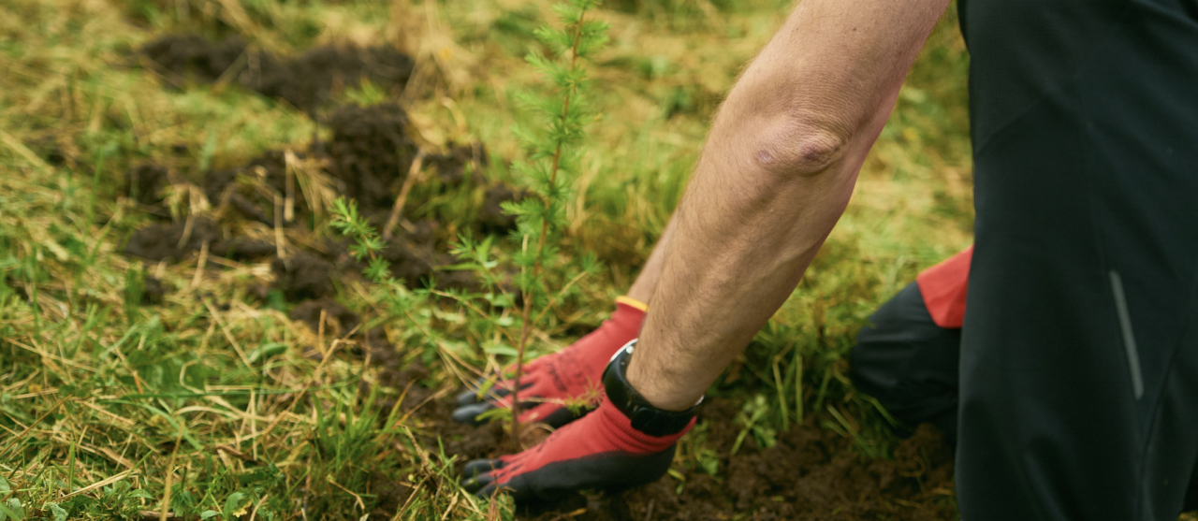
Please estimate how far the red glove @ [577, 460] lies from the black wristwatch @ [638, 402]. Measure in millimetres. 80 mm.
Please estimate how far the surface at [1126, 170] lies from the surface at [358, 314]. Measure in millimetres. 667 mm.
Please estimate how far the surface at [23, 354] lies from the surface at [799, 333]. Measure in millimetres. 711 mm.
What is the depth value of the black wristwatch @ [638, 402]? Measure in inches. 22.5 in.
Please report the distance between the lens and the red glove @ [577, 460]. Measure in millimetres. 609 mm.
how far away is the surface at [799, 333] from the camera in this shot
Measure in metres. 0.793 m.
